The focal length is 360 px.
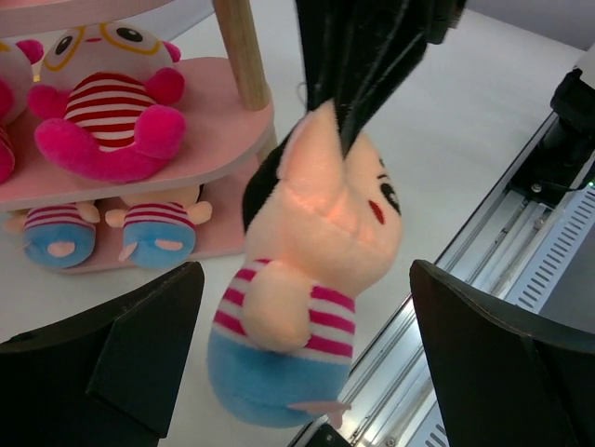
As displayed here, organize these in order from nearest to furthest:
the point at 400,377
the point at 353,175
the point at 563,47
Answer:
the point at 353,175, the point at 400,377, the point at 563,47

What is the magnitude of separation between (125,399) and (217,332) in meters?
0.095

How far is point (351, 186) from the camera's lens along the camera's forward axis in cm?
17.9

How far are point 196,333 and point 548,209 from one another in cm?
51.0

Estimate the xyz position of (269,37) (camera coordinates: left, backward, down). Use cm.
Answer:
(6.9, -75.6, -38.9)

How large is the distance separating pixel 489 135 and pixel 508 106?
0.254ft

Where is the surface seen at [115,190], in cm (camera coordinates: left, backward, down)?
(18.0, -34.8, -3.2)

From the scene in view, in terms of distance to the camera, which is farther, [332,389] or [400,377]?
[400,377]

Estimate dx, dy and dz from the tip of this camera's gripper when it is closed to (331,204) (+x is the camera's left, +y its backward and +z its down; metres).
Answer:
(-0.012, -0.011, -0.028)

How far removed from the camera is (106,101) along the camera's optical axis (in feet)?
1.007

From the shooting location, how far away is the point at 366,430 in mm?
395

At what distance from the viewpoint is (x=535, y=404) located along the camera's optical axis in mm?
67

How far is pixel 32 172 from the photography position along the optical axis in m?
0.360

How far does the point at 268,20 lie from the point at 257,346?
80.1 centimetres

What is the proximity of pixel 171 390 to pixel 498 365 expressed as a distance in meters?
0.097

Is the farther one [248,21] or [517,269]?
[517,269]

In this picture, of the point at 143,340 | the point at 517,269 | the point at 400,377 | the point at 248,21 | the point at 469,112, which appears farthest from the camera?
the point at 469,112

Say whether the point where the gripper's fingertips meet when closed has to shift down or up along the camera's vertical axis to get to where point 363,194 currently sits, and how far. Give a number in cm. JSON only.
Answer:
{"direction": "up", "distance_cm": 3.4}

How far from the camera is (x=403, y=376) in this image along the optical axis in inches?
16.46

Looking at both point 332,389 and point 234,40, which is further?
point 234,40

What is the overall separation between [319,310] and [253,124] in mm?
253

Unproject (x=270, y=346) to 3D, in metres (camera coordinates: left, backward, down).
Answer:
(0.014, -0.158, 0.053)

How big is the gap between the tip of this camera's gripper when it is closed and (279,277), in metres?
0.022

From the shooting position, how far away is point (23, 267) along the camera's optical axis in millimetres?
532

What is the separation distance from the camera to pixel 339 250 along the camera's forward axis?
0.542 ft

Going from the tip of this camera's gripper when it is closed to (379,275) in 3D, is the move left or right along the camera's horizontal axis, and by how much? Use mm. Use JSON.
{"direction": "right", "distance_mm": 38}

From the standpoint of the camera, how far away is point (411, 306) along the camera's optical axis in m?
0.456
